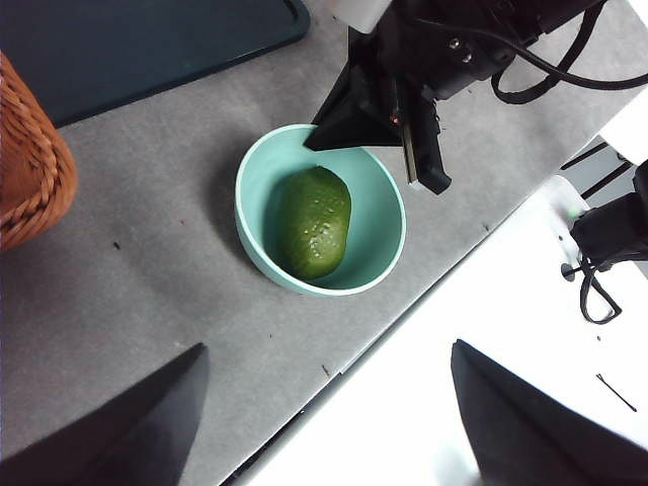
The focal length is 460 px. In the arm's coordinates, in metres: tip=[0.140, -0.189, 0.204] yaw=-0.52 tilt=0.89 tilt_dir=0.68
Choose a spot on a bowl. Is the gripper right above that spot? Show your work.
Bowl: pixel (377, 203)
Spot straight below the gripper: (207, 418)
Error right in the image ≈ 0.099 m
Error up in the image ≈ 0.149 m
Image right, in the arm's axes = (cos(yaw), sin(yaw)) = (cos(-0.52), sin(-0.52)) = (0.868, -0.497)
Image up, in the arm's axes = (-sin(yaw), cos(yaw)) = (0.497, 0.868)
Move = error right × image right + error up × image up = 0.099 × (0.868, -0.497) + 0.149 × (0.497, 0.868) = (0.160, 0.080) m
Target = tip + move = (0.140, -0.189) + (0.160, 0.080) = (0.300, -0.109) m
Length of the move = √(0.160² + 0.080²) = 0.179 m
Lined up (within 0.02 m)? 0.179 ≥ 0.02, so no
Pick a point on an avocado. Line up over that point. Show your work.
Avocado: pixel (315, 222)
Spot straight below the gripper: (207, 418)
Error right in the image ≈ 0.047 m
Error up in the image ≈ 0.118 m
Image right, in the arm's axes = (cos(yaw), sin(yaw)) = (cos(-0.52), sin(-0.52)) = (0.868, -0.497)
Image up, in the arm's axes = (-sin(yaw), cos(yaw)) = (0.497, 0.868)
Move = error right × image right + error up × image up = 0.047 × (0.868, -0.497) + 0.118 × (0.497, 0.868) = (0.099, 0.079) m
Target = tip + move = (0.140, -0.189) + (0.099, 0.079) = (0.239, -0.110) m
Length of the move = √(0.099² + 0.079²) = 0.127 m
Lined up to begin with (within 0.02 m)? 0.127 ≥ 0.02, so no
